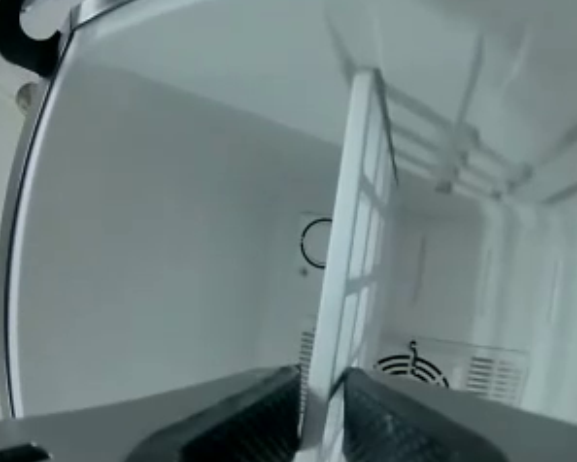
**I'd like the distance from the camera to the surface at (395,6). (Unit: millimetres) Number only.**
71

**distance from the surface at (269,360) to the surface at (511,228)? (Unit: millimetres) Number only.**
243

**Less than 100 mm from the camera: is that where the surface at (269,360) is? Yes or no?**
no

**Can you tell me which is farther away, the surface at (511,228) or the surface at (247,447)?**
surface at (511,228)

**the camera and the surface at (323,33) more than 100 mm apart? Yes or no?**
no

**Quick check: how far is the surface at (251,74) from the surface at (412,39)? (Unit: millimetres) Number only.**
58

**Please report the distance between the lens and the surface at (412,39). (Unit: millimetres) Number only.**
83

